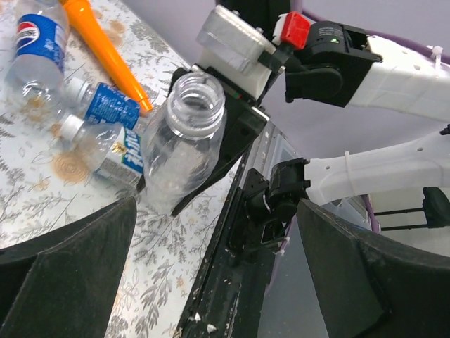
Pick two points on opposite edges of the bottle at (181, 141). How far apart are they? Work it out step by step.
Physical size ≈ 5.4 cm
Endpoints: (150, 121), (215, 164)
Size in pixels = √((215 − 150)² + (164 − 121)²) = 78 px
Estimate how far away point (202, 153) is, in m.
0.179
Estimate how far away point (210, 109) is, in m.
0.156
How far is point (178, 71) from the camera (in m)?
0.218
